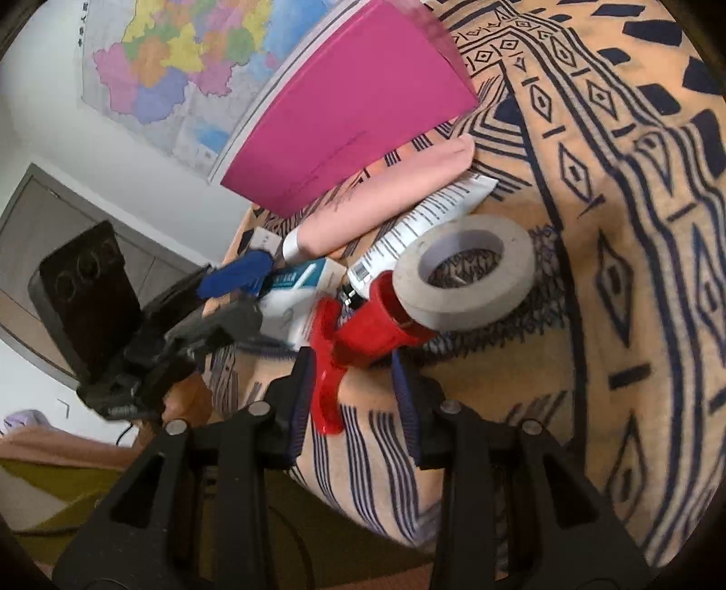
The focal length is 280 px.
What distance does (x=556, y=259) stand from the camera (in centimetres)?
8.4

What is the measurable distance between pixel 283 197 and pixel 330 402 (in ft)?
0.850

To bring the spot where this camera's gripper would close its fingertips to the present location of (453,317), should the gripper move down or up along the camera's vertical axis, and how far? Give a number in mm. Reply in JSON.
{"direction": "up", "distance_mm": 26}

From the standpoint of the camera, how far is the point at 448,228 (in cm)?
11.9

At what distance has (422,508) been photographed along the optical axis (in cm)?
7.9

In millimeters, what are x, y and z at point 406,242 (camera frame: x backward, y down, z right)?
(-135, -21, 27)

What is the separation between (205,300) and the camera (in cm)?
18.1

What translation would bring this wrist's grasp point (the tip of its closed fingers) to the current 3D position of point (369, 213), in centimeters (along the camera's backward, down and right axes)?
(-4.0, -8.0, 1.0)

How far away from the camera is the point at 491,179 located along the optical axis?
0.125 metres

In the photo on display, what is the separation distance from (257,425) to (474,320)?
0.246 ft

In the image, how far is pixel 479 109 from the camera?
158mm

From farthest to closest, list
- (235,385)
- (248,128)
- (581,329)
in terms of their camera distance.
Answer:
(248,128), (235,385), (581,329)

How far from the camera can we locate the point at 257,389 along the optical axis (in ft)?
0.729

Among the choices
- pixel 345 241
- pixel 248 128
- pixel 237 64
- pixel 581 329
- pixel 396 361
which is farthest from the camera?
pixel 248 128

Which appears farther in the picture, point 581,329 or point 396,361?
point 396,361

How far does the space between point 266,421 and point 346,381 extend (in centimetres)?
7.9

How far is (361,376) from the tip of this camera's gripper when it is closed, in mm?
15

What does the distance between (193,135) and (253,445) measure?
2.612 feet

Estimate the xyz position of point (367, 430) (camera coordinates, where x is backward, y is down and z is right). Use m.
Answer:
(-0.119, 0.069, 0.007)

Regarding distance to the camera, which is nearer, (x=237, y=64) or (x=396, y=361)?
(x=396, y=361)

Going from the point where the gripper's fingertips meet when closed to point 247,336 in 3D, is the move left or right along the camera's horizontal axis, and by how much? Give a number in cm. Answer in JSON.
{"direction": "left", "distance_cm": 4.9}

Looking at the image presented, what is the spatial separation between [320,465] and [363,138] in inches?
9.71

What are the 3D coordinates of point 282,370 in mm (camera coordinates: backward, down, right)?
(-203, 65, -53)

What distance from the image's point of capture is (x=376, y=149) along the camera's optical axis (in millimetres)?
231

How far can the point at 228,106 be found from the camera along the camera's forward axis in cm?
49.1

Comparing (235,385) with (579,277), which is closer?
(579,277)

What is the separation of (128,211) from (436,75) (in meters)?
1.579
